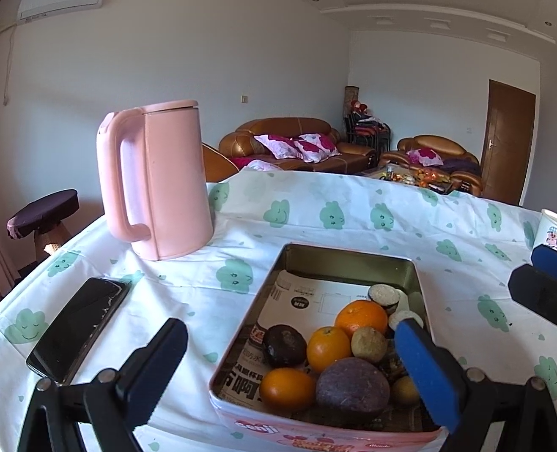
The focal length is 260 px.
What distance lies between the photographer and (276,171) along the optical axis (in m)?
0.501

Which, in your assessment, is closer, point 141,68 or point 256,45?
point 141,68

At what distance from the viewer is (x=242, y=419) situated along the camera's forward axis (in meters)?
0.121

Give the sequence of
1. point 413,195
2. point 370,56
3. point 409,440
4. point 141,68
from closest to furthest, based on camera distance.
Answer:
1. point 409,440
2. point 413,195
3. point 141,68
4. point 370,56

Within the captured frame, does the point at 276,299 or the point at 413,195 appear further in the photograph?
the point at 413,195

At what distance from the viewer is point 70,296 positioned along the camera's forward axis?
9.43 inches

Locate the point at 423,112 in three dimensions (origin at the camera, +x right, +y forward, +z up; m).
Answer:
(2.434, 3.607, 2.009)

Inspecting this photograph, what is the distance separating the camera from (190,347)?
0.672ft

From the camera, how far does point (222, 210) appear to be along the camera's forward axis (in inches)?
18.20

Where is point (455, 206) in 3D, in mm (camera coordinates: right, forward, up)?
(354, 432, 46)

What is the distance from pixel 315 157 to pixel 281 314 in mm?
2718

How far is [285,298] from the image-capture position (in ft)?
0.882

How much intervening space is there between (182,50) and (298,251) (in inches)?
104.33

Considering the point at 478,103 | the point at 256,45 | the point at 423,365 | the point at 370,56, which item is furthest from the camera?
the point at 370,56

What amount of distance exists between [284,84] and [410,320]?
367.1 centimetres

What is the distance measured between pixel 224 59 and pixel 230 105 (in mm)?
567

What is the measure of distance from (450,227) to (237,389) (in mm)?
469

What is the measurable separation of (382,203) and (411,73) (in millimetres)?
4531

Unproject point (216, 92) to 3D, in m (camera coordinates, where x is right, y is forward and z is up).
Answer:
(-0.674, 2.485, 1.452)

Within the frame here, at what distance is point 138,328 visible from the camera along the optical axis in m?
0.221

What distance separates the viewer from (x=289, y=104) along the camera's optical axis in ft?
11.006

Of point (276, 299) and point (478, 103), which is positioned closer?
point (276, 299)

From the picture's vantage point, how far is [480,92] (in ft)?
9.323
